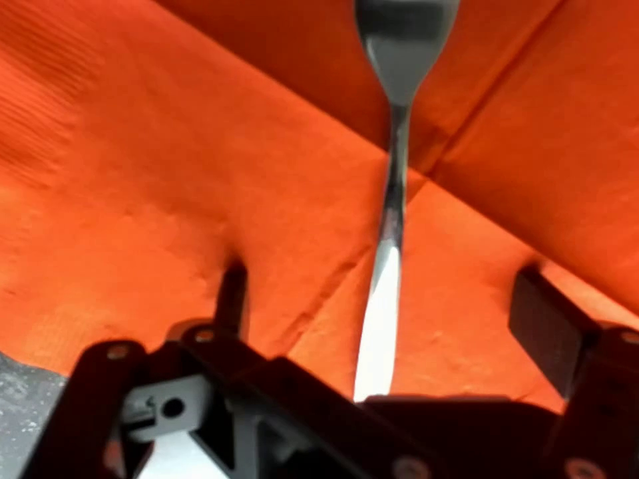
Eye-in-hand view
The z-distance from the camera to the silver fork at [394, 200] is 5.7 inches.
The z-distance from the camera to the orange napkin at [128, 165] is 5.4 inches.
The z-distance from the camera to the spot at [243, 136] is 5.4 inches.
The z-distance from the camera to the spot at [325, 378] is 7.0 inches.
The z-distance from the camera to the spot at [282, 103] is 5.2 inches.
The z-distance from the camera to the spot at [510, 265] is 6.4 inches.
